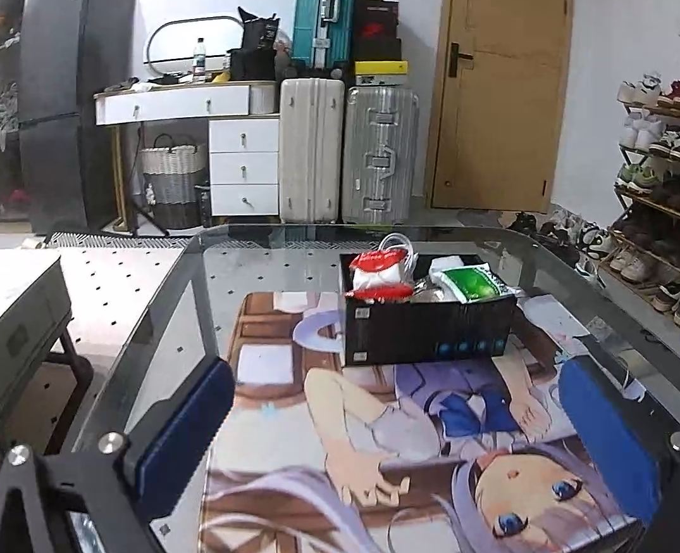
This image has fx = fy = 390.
Between the green packet near [473, 284] and the anime-print mat near [375, 464], the one closer to the camera is the anime-print mat.
The distance of the green packet near [473, 284] from the black box near [426, 328] is about 6.6 centimetres.
Of the black box near [426, 328] and pixel [107, 227], the camera is closer to the black box near [426, 328].
Along the camera's viewing axis, pixel [112, 136] is 183.3 centimetres out.
The red-and-white soft pack near [379, 272] sits 36.8 centimetres from the camera.
From the look of it, the shoe rack near [679, 179] is 115.7 centimetres from the camera.
Comparing pixel [93, 149] with pixel [676, 61], the nearer to the camera is pixel [676, 61].
